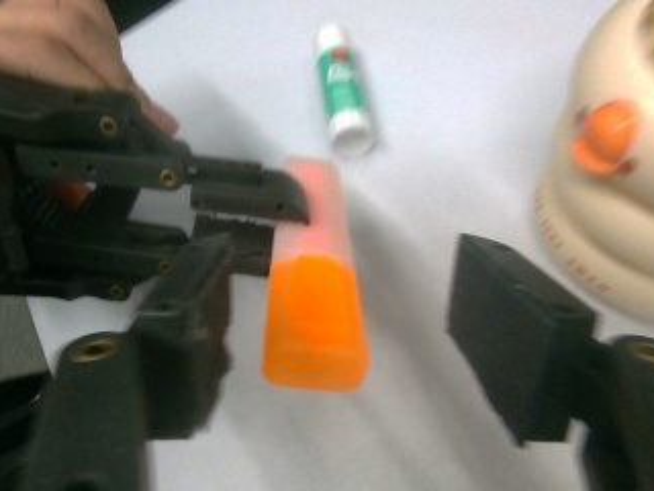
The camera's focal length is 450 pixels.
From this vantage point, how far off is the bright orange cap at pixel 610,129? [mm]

126

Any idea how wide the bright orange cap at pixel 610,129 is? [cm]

1.5

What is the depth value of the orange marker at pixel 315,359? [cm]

11.1

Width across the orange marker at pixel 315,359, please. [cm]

2.5

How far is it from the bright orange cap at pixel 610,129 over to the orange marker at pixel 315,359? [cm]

10.6

